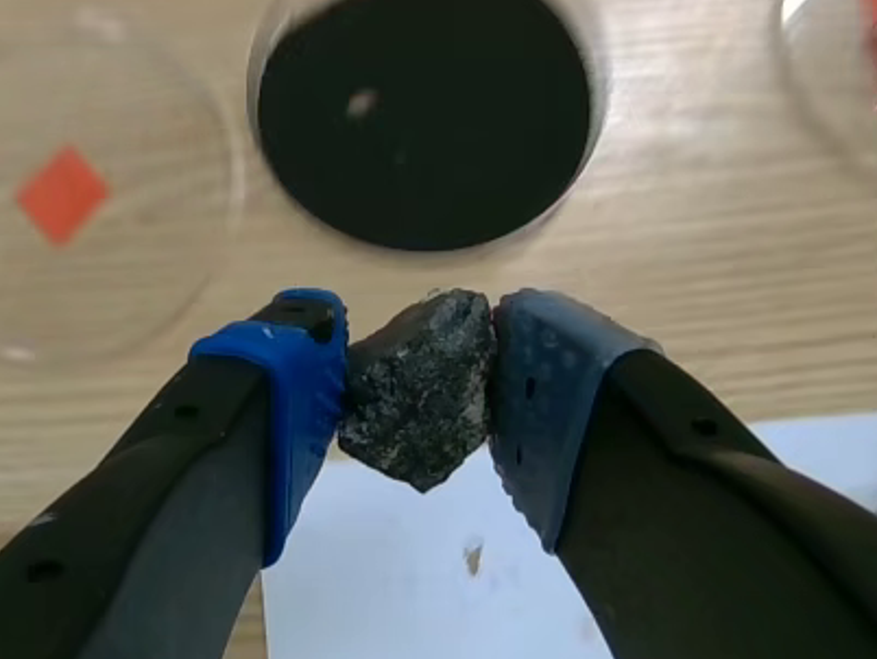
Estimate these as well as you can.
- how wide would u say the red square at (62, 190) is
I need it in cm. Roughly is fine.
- 2 cm
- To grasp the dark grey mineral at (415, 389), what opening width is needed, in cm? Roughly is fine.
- 2 cm
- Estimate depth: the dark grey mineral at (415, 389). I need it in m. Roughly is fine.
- 0.14 m
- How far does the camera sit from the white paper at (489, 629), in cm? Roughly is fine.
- 20 cm
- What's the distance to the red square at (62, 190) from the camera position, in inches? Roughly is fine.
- 9 in
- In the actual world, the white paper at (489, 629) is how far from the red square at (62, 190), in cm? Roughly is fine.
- 15 cm
